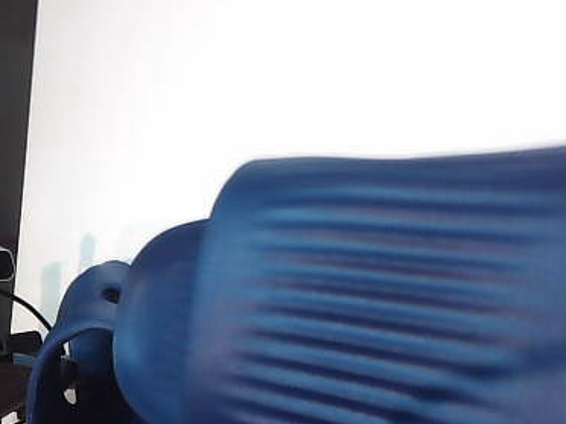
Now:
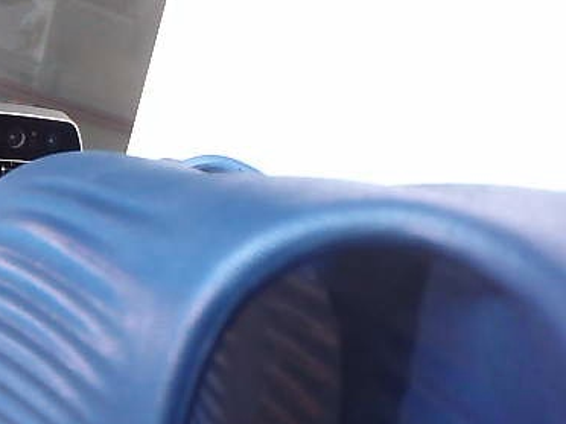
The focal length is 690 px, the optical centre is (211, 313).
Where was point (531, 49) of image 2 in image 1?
[283, 76]
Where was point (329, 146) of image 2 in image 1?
[185, 167]
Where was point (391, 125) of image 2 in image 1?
[220, 140]
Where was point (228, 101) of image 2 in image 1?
[102, 166]
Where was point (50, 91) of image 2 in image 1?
out of view
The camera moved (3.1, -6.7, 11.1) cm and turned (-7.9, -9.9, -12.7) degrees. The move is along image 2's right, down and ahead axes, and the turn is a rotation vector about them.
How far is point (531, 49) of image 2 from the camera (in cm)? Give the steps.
Match in image 1: (283, 76)
Lens distortion: small
With the camera's turn undone = (283, 76) rotated by (7.9, 9.9, 12.7) degrees = (482, -10)
Disparity in y = -10 - 49 = -59 px
Pixels from centre = -10 - 313 = -323 px
Depth = (focal length × move down - pixels from centre × move ahead) / disparity = (690 × (-6.7) - (-323) × 11.1) / (-59) = (-4623 - (-3585.3)) / (-59) = -1037.7 / (-59) = 17.6 cm
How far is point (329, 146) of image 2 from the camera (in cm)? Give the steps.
Match in image 1: (185, 167)
Lens distortion: small
With the camera's turn undone = (185, 167) rotated by (7.9, 9.9, 12.7) degrees = (351, 73)
Disparity in y = 73 - 146 = -73 px
Pixels from centre = 73 - 313 = -240 px
Depth = (focal length × move down - pixels from centre × move ahead) / disparity = (690 × (-6.7) - (-240) × 11.1) / (-73) = (-4623 - (-2664)) / (-73) = -1959 / (-73) = 26.8 cm
